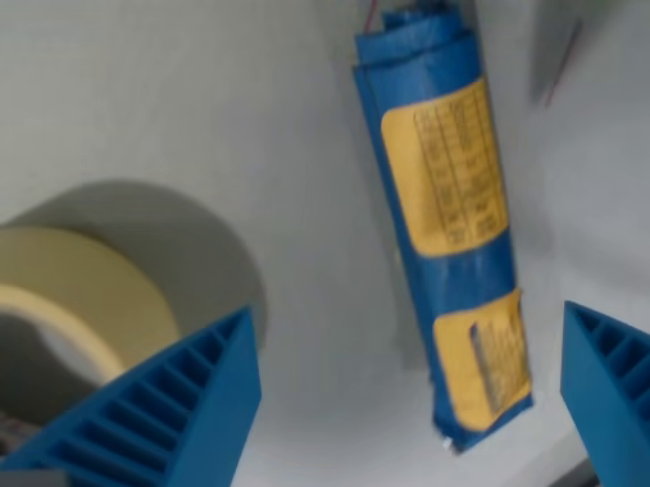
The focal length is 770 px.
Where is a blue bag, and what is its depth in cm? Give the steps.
Location: (449, 231)
Endpoints: (396, 235), (507, 212)
Apparent size = √((507 - 396)² + (235 - 212)²) = 113 px
Real size ≈ 3.8 cm
Depth = focal length · real size / apparent size = 770 · 3.8 / 113 = 25.9 cm
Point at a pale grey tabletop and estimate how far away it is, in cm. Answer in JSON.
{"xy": [231, 103], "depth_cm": 26.0}
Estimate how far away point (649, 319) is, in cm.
29.5
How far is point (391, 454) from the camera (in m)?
0.320
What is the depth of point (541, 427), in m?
0.315
